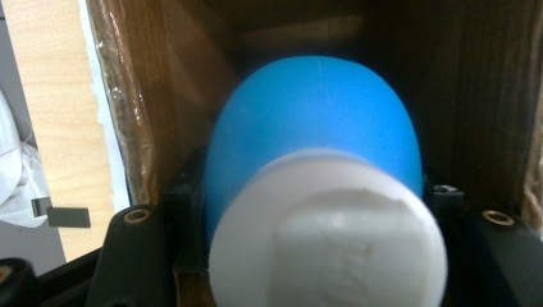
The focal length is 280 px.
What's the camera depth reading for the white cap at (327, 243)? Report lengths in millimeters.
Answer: around 52 millimeters
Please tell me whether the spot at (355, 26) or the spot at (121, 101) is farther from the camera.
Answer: the spot at (355, 26)
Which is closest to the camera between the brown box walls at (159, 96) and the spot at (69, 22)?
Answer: the brown box walls at (159, 96)
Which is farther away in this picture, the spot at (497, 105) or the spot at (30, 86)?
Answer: the spot at (30, 86)
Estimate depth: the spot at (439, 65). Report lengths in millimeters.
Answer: around 99 millimeters
